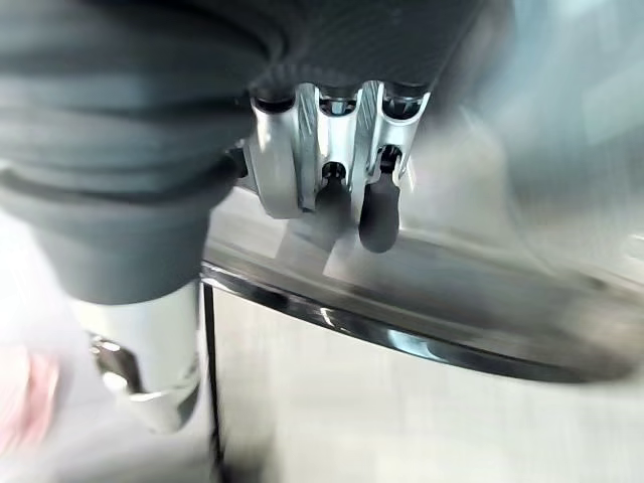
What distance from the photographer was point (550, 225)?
197mm

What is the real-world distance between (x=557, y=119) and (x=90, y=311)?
26.8 centimetres

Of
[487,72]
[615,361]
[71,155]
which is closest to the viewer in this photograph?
[71,155]

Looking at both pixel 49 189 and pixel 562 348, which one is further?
pixel 562 348

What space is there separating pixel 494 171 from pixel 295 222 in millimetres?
137

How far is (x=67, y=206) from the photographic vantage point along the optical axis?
0.218ft

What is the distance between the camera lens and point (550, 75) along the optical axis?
190 millimetres

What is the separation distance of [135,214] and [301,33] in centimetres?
5.9

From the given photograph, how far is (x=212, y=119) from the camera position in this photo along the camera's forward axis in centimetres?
6.8

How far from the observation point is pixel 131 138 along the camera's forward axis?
6.2 centimetres

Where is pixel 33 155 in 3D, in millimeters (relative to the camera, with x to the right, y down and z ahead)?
(-53, -20, 62)

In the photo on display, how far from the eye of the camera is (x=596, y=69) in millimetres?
116

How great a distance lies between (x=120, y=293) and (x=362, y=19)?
9.0cm

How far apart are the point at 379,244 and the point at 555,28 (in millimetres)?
165

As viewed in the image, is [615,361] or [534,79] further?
[534,79]

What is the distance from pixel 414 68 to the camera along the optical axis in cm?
9.4

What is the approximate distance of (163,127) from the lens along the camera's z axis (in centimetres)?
6.3

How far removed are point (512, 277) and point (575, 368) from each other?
0.103 ft

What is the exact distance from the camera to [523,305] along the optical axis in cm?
10.1

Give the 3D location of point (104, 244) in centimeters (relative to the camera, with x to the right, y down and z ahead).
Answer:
(-4.6, -0.3, 7.3)

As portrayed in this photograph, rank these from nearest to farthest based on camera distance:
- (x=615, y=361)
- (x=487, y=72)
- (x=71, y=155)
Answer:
(x=71, y=155), (x=615, y=361), (x=487, y=72)

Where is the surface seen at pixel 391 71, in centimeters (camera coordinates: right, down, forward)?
(2.6, -5.5, 9.5)
